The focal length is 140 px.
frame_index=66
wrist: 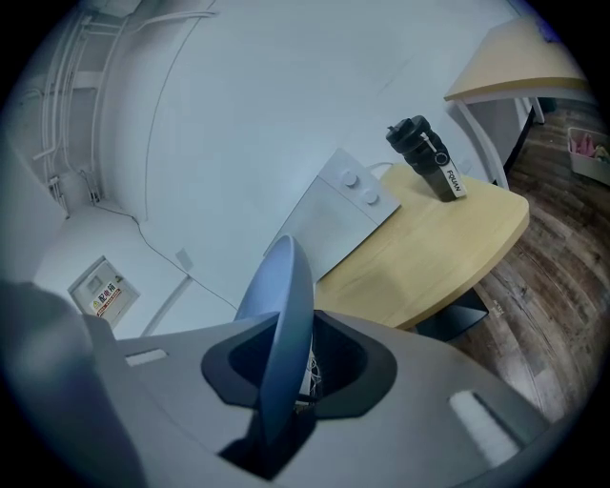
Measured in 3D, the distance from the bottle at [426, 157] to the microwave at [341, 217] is 0.263 m.
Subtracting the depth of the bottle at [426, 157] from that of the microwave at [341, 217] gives 0.228 m.
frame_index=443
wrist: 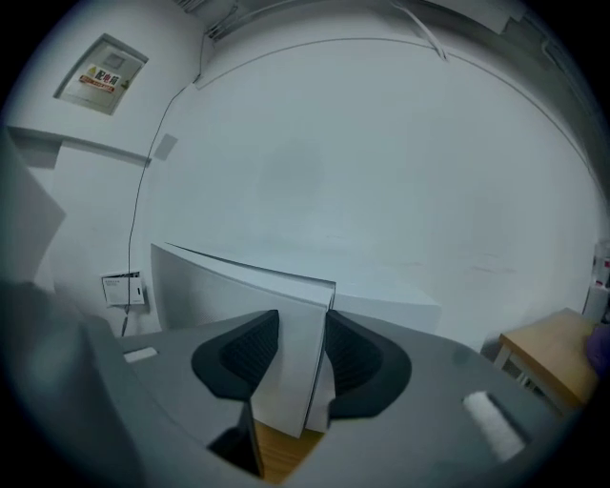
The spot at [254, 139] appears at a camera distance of 0.487 m.
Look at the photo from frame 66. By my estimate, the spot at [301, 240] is 0.477 m from the camera.
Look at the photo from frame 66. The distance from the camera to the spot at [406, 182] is 0.404 m.
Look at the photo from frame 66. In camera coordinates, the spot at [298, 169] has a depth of 0.637 m.
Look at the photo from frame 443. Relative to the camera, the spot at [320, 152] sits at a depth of 0.415 m.
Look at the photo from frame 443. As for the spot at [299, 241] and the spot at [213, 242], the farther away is the spot at [213, 242].
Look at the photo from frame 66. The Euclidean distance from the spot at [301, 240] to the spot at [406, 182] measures 0.409 m.
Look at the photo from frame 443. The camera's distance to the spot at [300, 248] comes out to 0.440 m.
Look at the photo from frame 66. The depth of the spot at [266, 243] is 0.891 m.
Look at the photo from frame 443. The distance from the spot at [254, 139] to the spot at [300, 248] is 0.468 m.
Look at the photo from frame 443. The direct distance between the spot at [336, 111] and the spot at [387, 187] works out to 0.325 m.
